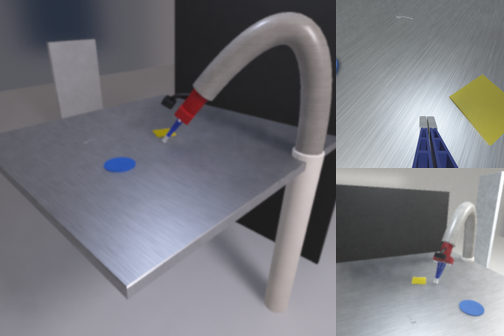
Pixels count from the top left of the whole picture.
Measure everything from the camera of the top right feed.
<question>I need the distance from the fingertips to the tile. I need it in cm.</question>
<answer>About 7.8 centimeters.</answer>
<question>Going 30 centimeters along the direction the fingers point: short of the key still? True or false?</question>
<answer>False.</answer>
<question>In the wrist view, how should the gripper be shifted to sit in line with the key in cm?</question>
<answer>Left 5.7 centimeters and up 21.0 centimeters.</answer>
